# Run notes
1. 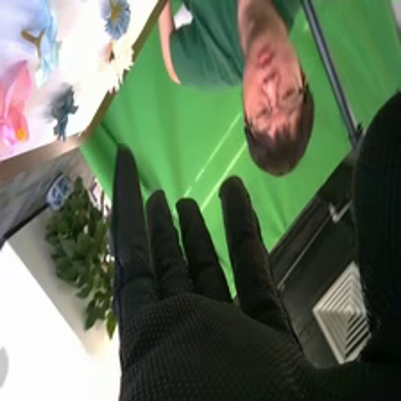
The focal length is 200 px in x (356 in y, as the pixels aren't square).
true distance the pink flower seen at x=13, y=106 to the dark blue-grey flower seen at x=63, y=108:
0.1 m
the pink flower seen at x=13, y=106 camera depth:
0.2 m
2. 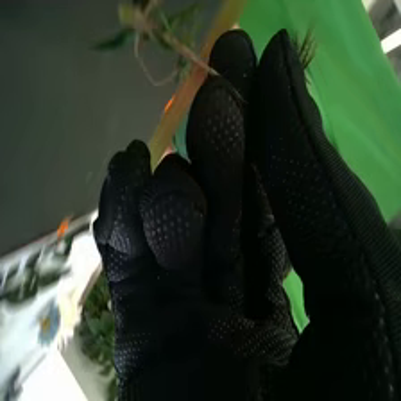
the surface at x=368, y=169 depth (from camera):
1.3 m
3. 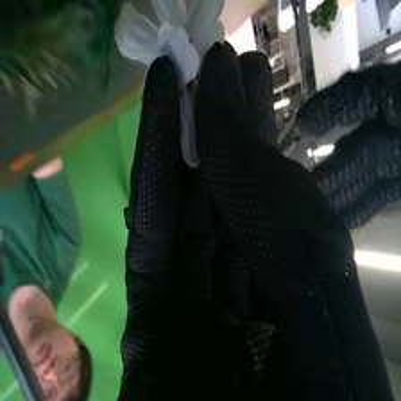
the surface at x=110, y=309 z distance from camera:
1.2 m
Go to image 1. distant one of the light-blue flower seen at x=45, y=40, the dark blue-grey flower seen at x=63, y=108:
the dark blue-grey flower
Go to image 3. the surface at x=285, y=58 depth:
4.7 m
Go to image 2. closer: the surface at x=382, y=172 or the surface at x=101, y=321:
the surface at x=382, y=172
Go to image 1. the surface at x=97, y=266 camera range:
2.6 m
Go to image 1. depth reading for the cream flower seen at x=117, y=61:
0.3 m
